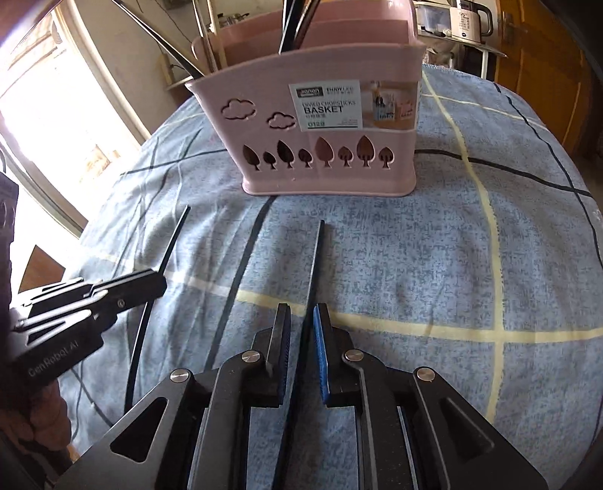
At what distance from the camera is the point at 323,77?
96 mm

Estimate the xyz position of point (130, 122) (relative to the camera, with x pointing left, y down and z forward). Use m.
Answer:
(1.001, -0.771, 0.929)

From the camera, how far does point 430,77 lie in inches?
10.11

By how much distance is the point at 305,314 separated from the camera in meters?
0.13

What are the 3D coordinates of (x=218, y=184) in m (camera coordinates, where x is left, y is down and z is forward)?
(0.080, -0.068, 0.211)

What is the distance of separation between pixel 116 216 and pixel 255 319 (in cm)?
27.5

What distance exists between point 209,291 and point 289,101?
0.438ft

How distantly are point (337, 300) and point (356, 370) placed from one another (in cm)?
5.9

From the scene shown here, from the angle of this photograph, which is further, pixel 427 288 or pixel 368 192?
pixel 368 192

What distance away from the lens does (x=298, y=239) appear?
0.511 feet

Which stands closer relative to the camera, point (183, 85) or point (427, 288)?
point (427, 288)

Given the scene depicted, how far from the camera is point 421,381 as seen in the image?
6.1 centimetres

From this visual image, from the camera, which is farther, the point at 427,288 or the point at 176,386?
the point at 427,288

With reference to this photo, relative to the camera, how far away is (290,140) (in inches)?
5.60

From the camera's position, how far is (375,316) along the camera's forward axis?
0.12 metres

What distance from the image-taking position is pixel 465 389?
0.272 ft

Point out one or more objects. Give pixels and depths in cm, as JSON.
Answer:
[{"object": "pink basket", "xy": [331, 124], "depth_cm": 12.4}, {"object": "tabletop", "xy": [471, 264], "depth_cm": 11.4}]

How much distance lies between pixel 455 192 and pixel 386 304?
10.4cm
